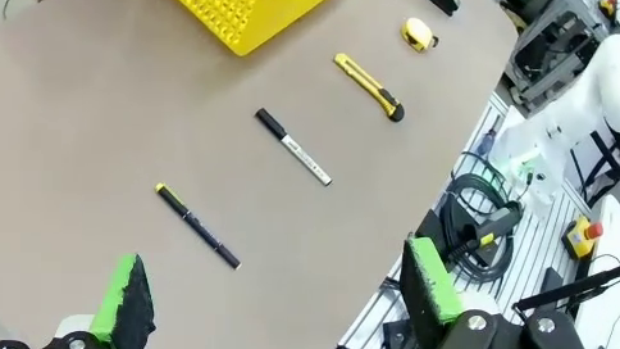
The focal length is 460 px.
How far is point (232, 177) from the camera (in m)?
0.57
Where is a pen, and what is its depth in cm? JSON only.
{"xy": [264, 116], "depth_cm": 62.3}
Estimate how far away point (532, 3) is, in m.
2.65
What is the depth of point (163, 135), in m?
0.57
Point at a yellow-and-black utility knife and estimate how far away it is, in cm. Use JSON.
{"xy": [369, 84], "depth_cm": 72.1}
